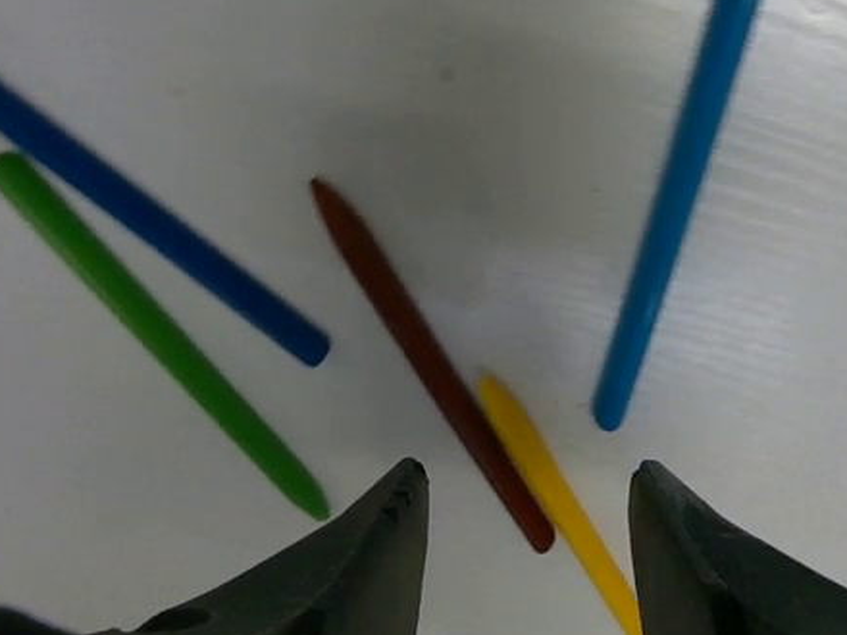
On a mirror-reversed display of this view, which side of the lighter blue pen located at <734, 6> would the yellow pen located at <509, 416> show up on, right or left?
right
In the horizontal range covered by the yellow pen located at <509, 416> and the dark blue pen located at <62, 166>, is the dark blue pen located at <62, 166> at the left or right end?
left
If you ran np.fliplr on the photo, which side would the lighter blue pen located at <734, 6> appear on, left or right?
left
